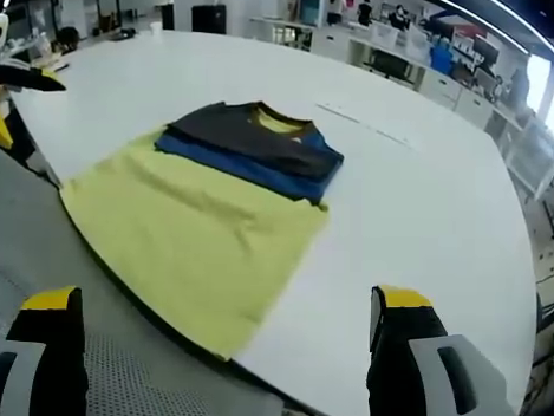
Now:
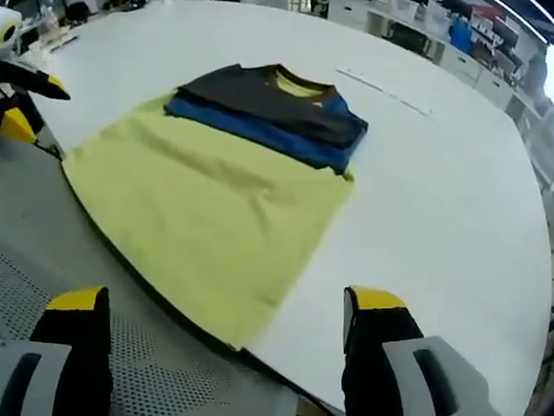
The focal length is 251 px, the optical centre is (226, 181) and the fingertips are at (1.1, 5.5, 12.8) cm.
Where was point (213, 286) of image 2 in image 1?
[202, 305]
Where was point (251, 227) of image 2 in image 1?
[234, 254]
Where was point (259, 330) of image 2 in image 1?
[245, 343]
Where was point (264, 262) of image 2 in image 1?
[247, 284]
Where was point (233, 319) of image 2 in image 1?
[220, 334]
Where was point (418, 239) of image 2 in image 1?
[391, 259]
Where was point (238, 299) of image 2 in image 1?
[224, 316]
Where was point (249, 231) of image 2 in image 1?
[233, 257]
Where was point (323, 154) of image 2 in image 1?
[299, 187]
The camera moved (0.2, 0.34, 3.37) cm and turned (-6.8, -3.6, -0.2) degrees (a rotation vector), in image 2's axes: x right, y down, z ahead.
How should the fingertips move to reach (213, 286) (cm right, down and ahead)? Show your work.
In image 1: (202, 305)
Lens distortion: too large to triangulate
Estimated depth ≈ 21.8 cm
Right of the camera ≈ -1.2 cm
Down from the camera ≈ 9.8 cm
From the fingertips = (right, down, depth) − fingertips = (-1.2, 9.8, 21.8) − (1.1, 5.5, 12.8) = (-2.3, 4.3, 9.0) cm
Between the fingers? no
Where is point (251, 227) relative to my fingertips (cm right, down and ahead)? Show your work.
In image 1: (234, 254)
Lens distortion: small
Without the rotation = (234, 254) rotated by (6.8, 3.6, 0.2) degrees = (249, 223)
Disparity in y = 223 − 227 = -4 px, too small to triangulate
Estimated depth ≈ 26.0 cm
Right of the camera = (x − centre x) × depth / focal length = (251 − 226) × 26.0 / 251 = 2.6 cm
Down from the camera = (y − centre y) × depth / focal length = (227 − 181) × 26.0 / 251 = 4.8 cm
From the fingertips = (right, down, depth) − fingertips = (2.6, 4.8, 26.0) − (1.1, 5.5, 12.8) = (1.5, -0.7, 13.2) cm
Between the fingers? no
